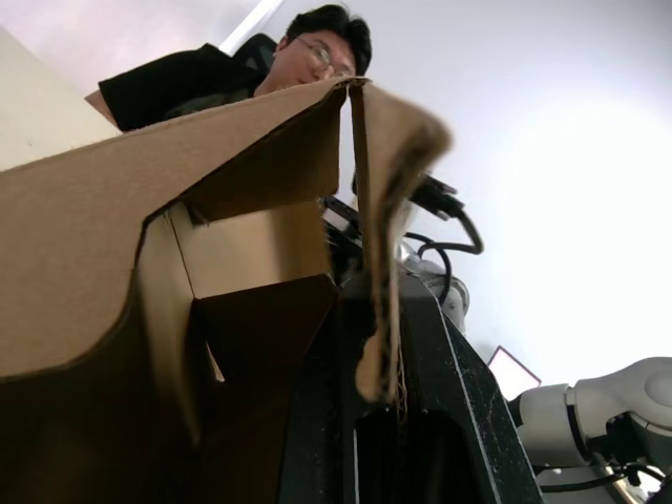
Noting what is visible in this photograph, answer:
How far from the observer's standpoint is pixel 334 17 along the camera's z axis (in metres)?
0.893

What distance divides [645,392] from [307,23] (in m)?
0.897

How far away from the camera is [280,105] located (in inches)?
2.37

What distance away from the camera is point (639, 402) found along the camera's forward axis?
29.1 cm

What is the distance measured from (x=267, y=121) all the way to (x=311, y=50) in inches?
36.58

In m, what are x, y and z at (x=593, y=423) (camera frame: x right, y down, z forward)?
(0.195, 0.131, 0.311)

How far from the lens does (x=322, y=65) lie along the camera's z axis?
2.919 ft

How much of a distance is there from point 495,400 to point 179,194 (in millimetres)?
54

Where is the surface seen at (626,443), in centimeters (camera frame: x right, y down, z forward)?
(20.9, 13.9, 29.5)

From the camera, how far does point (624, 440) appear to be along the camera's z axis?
0.296 m

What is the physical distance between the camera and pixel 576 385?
337 millimetres

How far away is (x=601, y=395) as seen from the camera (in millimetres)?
313

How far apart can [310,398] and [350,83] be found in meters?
0.050

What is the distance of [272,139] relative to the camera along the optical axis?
58 mm

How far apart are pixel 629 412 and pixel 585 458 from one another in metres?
0.051

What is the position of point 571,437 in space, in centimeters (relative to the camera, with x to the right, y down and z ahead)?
(18.3, 14.5, 31.9)

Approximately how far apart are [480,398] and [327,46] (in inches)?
37.40

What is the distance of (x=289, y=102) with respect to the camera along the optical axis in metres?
0.061
